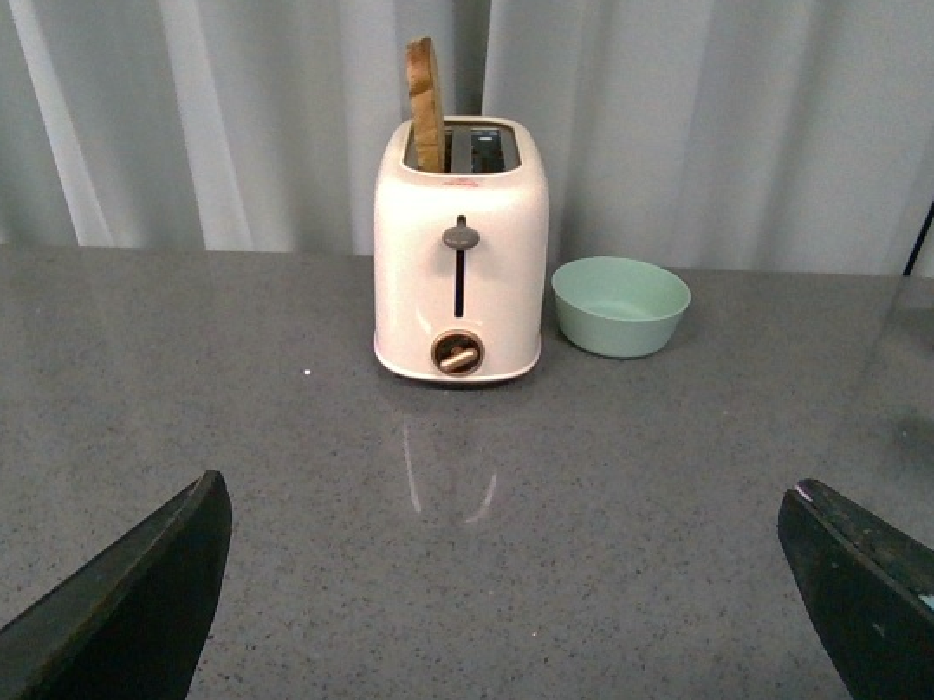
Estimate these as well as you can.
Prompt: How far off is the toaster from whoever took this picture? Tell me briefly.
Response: I'd say 45.4 cm.

